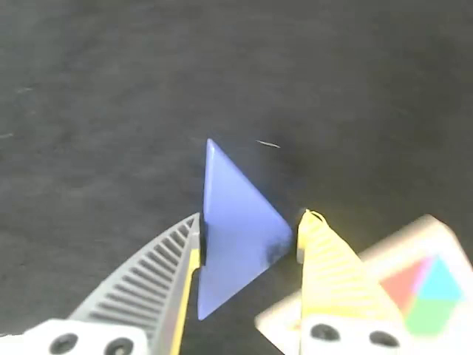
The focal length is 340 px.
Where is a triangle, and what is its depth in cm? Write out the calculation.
Position in the image: (236, 222)
Opposite edges: (204, 229), (292, 234)
Apparent size = sqrt((292 - 204)^2 + (234 - 229)^2) = 88 px
Real size ≈ 3.7 cm
Distance = focal length * real size / apparent size = 340 * 3.7 / 88 = 14.3 cm
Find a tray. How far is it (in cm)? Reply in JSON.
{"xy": [399, 248], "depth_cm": 18.7}
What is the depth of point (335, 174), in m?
0.167
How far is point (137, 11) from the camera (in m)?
0.135
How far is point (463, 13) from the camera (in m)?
0.140
